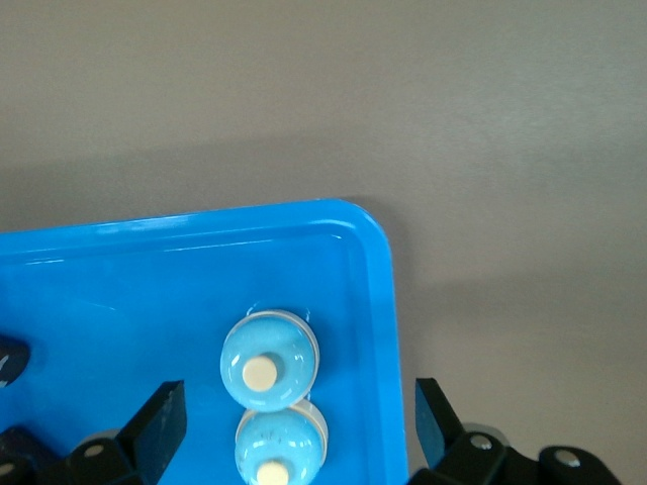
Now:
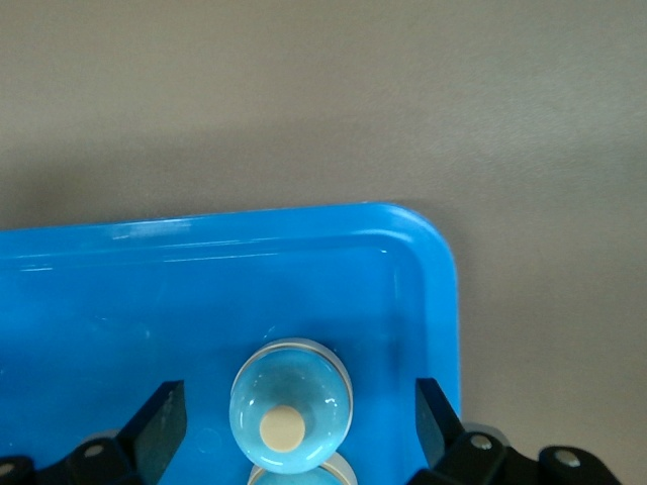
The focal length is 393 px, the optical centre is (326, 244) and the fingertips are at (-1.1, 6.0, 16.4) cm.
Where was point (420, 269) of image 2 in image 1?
[362, 250]
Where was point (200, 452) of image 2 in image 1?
[200, 406]
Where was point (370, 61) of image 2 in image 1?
[324, 87]
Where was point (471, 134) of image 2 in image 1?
[405, 143]
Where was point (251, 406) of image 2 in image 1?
[236, 360]
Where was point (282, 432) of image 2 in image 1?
[260, 376]
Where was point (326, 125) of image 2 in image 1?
[290, 139]
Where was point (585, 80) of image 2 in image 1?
[491, 99]
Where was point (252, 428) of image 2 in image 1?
[237, 377]
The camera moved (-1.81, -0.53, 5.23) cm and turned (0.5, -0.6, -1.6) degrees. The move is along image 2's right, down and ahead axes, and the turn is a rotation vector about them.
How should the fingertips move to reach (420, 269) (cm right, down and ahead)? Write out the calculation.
Match in image 1: (362, 250)
Lens distortion: small
Without the rotation = (362, 250) rotated by (-0.5, 0.6, 1.6) degrees = (366, 254)
Disparity in x = 366 - 420 = -54 px
Pixels from centre = 366 - 326 = 40 px
Depth = (focal length × move right - pixels from centre × move ahead) / disparity = (393 × (-1.81) - 40 × 5.23) / (-54) = (-711.33 - 209.2) / (-54) = -920.53 / (-54) = 17.0 cm
Right of the camera = (x - centre x) × depth / focal length = (420 - 326) × 17.0 / 393 = 4.1 cm
Down from the camera = (y - centre y) × depth / focal length = (269 - 244) × 17.0 / 393 = 1.1 cm
From the fingertips = (right, down, depth) - fingertips = (4.1, 1.1, 17.0) - (-1.1, 6.0, 16.4) = (5.2, -4.9, 0.6) cm
If I closed now, would that point be between the fingertips? no
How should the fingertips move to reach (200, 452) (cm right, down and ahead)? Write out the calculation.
Match in image 1: (200, 406)
Lens distortion: small
Without the rotation = (200, 406) rotated by (-0.5, 0.6, 1.6) degrees = (200, 406)
Disparity in y = 406 - 452 = -46 px
Pixels from centre = 406 - 244 = 162 px
Depth = (focal length × move down - pixels from centre × move ahead) / disparity = (393 × (-0.53) - 162 × 5.23) / (-46) = (-208.29 - 847.26) / (-46) = -1055.55 / (-46) = 22.9 cm
Right of the camera = (x - centre x) × depth / focal length = (200 - 326) × 22.9 / 393 = -7.3 cm
Down from the camera = (y - centre y) × depth / focal length = (452 - 244) × 22.9 / 393 = 12.1 cm
From the fingertips = (right, down, depth) - fingertips = (-7.3, 12.1, 22.9) - (-1.1, 6.0, 16.4) = (-6.2, 6.1, 6.5) cm
If I closed now, would that point be between the fingertips? no
